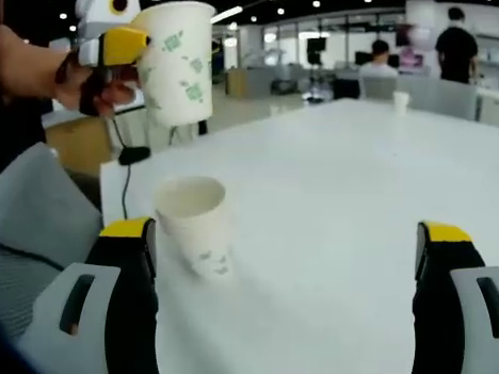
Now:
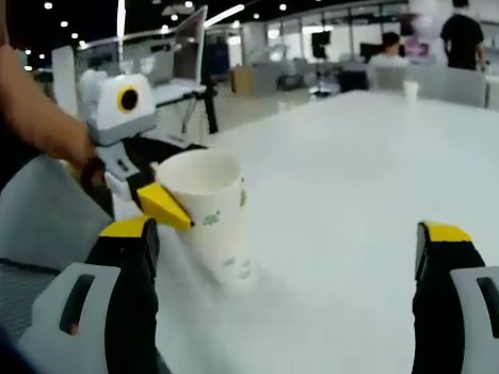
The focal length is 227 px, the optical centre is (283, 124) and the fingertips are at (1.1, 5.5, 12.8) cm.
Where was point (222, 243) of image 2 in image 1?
[198, 237]
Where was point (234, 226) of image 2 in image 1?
[213, 221]
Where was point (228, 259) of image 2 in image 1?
[204, 253]
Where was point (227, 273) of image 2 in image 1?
[204, 267]
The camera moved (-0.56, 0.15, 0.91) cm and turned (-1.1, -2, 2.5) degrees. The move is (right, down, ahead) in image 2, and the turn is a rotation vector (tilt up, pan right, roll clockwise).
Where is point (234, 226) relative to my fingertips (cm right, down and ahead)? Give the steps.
Match in image 1: (213, 221)
Lens distortion: too large to triangulate
Depth by eye: about 16.6 cm
Right of the camera: about -4.0 cm
Down from the camera: about 8.3 cm
Offset = (right, down, depth) - fingertips = (-4.0, 8.3, 16.6) - (1.1, 5.5, 12.8) = (-5.1, 2.8, 3.8) cm
Between the fingers? no
